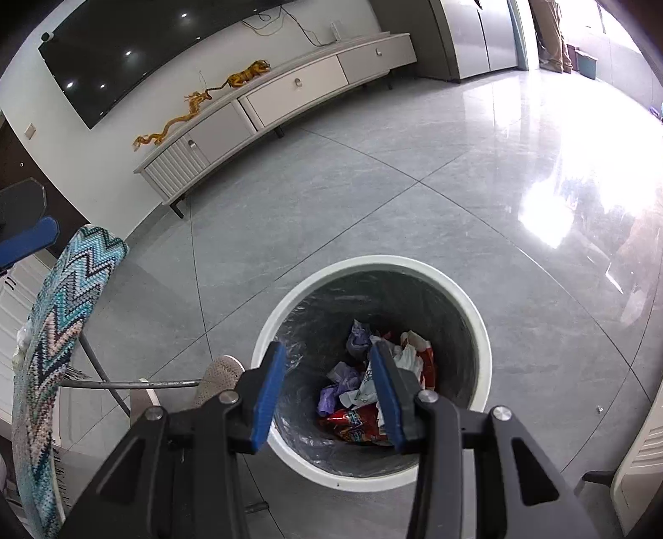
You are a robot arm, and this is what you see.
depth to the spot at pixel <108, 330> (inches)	38.5
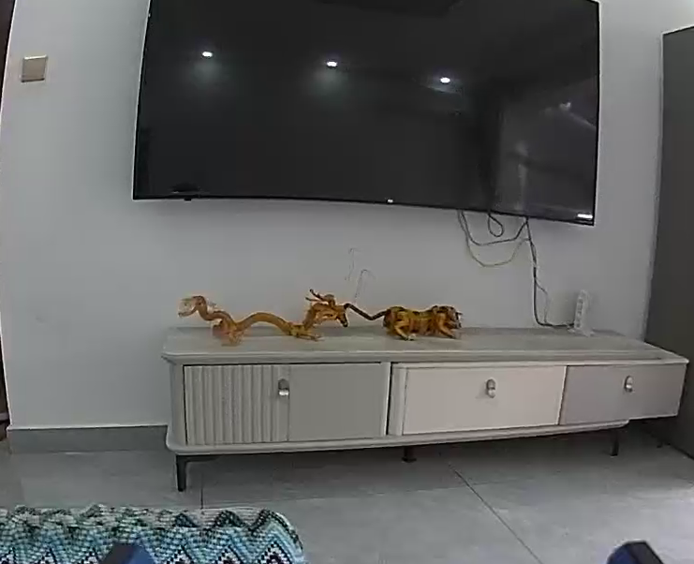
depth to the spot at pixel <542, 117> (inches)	73.7
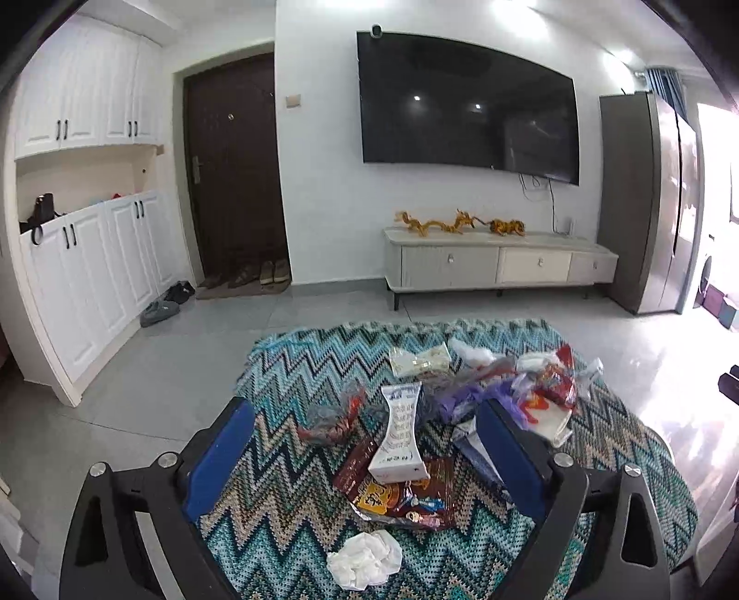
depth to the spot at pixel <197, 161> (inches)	71.2
